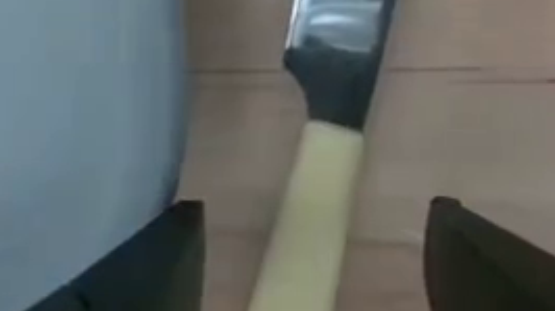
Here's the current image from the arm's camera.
Estimate the camera's range to the yellow-handled steel table knife near (334, 42). Answer in a sentence.
Answer:
It's roughly 111 mm from the lens.
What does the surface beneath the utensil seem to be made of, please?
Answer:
It seems to be made of wood.
Depth estimate for the spot at (111, 155), please. Tell me briefly.
Answer:
About 121 mm from the camera.
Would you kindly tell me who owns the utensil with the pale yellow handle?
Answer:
Sorry, I can't tell.
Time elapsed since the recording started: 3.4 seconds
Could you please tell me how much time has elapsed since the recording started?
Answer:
The elapsed time is 3.4 seconds.
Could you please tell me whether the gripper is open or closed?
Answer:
It's open.
Is the spot at (284, 188) nearer than 100 mm to the camera or not?
Answer:
no
